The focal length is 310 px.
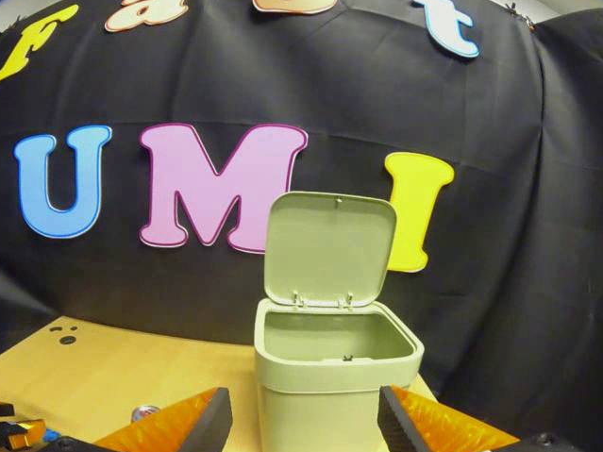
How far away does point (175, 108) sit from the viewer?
576 mm

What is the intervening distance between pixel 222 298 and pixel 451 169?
0.649m

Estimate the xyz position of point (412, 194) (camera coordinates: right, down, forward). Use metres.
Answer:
(0.243, -0.083, 0.636)

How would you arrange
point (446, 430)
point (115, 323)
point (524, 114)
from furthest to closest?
1. point (115, 323)
2. point (524, 114)
3. point (446, 430)

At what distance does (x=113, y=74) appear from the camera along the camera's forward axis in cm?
53.0

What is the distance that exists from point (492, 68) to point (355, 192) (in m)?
0.562

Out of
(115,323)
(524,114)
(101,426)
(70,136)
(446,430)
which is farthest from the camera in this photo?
(115,323)

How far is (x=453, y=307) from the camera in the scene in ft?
2.388

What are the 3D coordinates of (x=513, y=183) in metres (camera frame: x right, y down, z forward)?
(0.543, -0.146, 0.641)

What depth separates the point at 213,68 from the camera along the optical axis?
55.9 centimetres

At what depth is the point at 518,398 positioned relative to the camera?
21.13 inches

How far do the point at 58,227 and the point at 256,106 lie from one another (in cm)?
60.4

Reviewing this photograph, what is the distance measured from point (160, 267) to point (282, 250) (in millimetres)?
398

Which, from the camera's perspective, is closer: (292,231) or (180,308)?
(292,231)

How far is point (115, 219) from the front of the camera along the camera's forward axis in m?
0.632

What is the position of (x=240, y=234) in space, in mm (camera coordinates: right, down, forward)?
(-134, 19, 656)

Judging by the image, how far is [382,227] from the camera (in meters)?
0.449

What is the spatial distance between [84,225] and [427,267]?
0.865 meters

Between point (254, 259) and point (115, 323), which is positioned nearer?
point (254, 259)

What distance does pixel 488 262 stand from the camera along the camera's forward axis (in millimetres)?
695

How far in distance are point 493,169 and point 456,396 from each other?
78.6 cm

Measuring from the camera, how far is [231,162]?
0.611 m

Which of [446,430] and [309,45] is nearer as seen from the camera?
[446,430]
